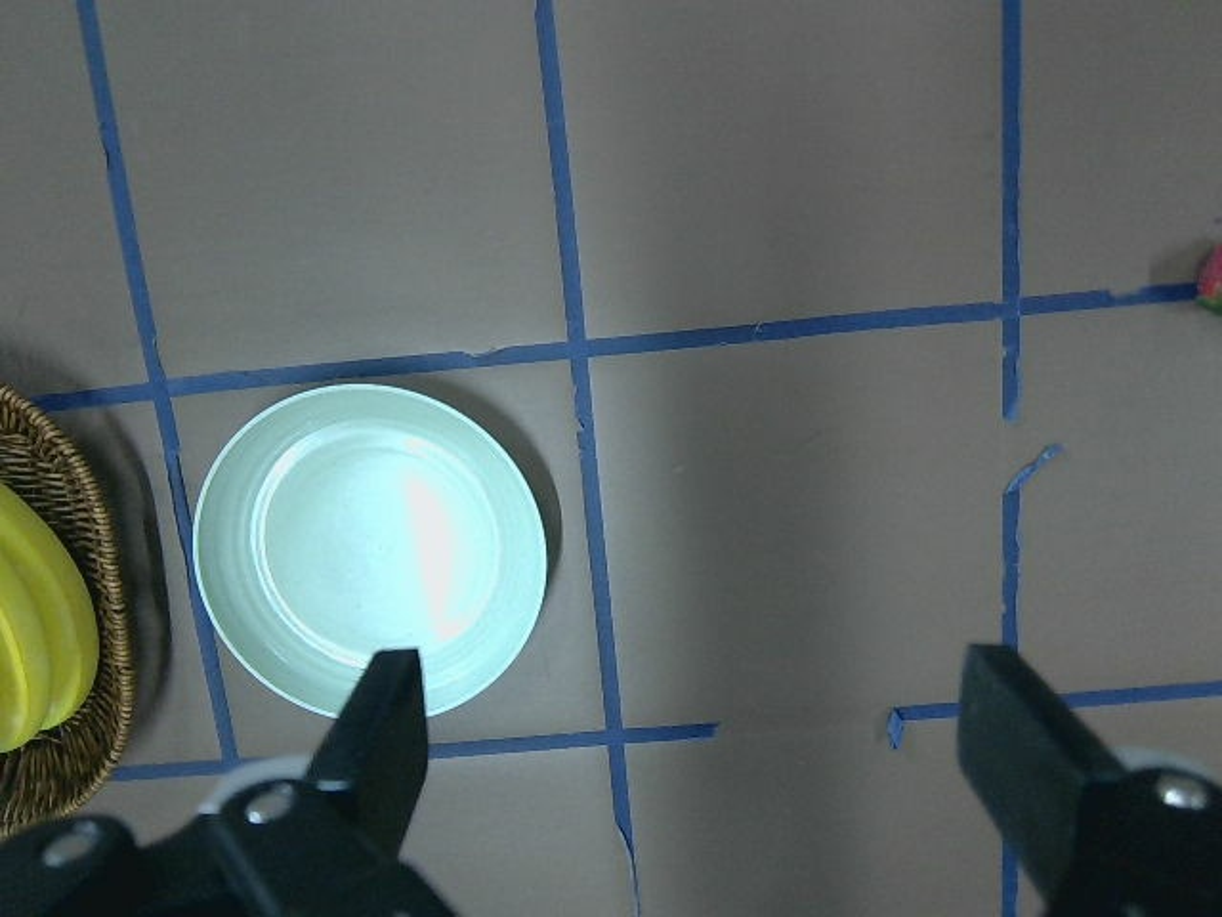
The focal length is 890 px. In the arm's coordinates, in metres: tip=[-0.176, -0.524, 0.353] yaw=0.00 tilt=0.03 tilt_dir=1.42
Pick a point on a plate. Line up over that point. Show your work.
Plate: at (367, 524)
Spot straight below the gripper: (658, 416)
Error right in the picture ≈ -0.167 m
Error up in the picture ≈ -0.059 m
Picture right, in the arm's axes = (cos(yaw), sin(yaw)) = (cos(0.00), sin(0.00)) = (1.000, 0.000)
Picture up, in the arm's axes = (-sin(yaw), cos(yaw)) = (0.000, 1.000)
Move = error right × picture right + error up × picture up = -0.167 × (1.000, 0.000) + (-0.059) × (0.000, 1.000) = (-0.167, -0.059) m
Goal = tip + move = (-0.176, -0.524) + (-0.167, -0.059) = (-0.343, -0.583) m
Distance to move = √((-0.167)² + (-0.059)²) = 0.177 m
Lined up before the move (within 0.02 m)? 0.177 ≥ 0.02, so no
